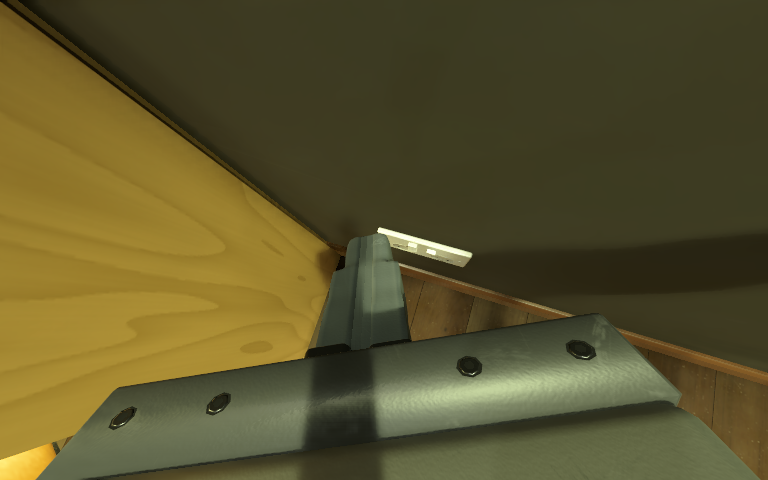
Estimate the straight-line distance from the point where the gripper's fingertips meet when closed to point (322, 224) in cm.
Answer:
44.8

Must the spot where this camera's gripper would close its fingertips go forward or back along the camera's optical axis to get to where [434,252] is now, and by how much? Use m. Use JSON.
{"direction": "forward", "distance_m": 0.289}

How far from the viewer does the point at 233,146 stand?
0.32 meters

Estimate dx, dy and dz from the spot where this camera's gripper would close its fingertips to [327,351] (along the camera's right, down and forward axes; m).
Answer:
(-0.009, 0.024, -0.074)

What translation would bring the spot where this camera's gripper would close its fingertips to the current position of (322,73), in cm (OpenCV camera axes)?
(-2.8, -9.9, 1.2)

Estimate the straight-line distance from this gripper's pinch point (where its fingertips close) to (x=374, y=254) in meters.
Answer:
0.02

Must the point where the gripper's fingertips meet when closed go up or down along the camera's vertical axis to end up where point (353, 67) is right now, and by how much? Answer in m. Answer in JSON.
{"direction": "up", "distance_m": 0.096}

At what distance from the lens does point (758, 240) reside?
0.18m

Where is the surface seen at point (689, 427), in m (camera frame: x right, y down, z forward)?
(0.042, 0.026, 0.041)

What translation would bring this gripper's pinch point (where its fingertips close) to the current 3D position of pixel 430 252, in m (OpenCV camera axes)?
(0.076, 0.013, 0.290)

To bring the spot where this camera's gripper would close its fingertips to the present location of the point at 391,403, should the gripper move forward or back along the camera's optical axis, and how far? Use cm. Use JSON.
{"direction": "back", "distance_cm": 10.0}

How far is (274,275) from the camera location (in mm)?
544

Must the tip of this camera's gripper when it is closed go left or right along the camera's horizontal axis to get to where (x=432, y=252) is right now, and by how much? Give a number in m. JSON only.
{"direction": "right", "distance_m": 0.079}

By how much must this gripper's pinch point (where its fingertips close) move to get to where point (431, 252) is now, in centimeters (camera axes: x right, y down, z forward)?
(7.8, 1.3, 29.0)

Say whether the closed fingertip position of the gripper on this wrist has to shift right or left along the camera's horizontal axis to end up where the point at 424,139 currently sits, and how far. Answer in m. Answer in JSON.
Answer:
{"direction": "right", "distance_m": 0.033}

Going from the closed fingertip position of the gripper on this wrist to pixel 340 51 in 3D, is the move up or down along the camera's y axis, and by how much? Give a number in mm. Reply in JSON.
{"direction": "up", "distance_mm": 99}

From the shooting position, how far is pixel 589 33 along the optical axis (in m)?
0.10
